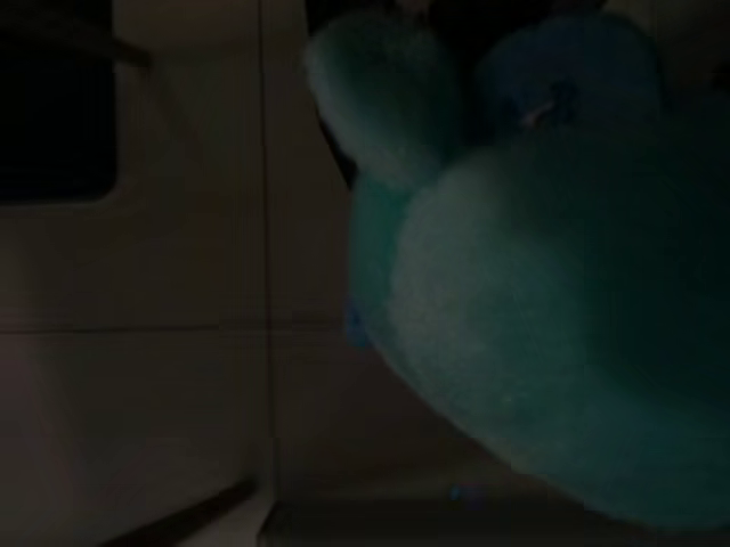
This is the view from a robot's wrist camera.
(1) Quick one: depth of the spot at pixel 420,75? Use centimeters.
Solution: 6.6 cm
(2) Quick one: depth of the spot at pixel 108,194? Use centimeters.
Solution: 73.2 cm
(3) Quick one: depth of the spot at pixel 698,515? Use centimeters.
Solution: 7.6 cm
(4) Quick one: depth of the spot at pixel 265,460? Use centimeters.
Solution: 72.1 cm
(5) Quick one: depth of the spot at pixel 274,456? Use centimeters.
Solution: 72.0 cm
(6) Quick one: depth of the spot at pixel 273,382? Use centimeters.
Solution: 71.9 cm
